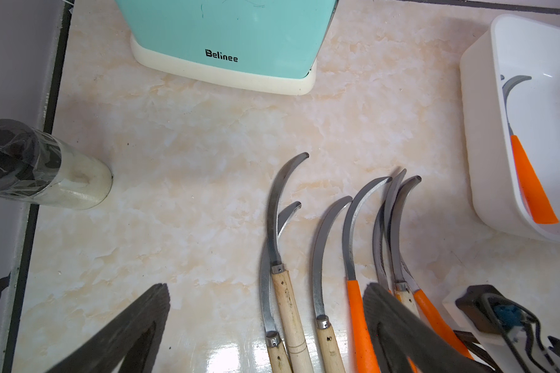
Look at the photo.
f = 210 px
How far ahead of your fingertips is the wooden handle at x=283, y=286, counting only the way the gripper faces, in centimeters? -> 11.1
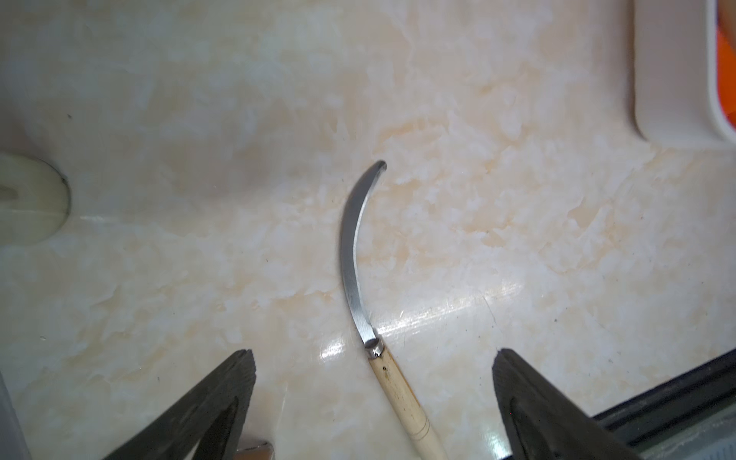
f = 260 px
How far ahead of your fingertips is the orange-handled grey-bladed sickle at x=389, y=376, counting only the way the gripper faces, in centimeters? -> 8.4
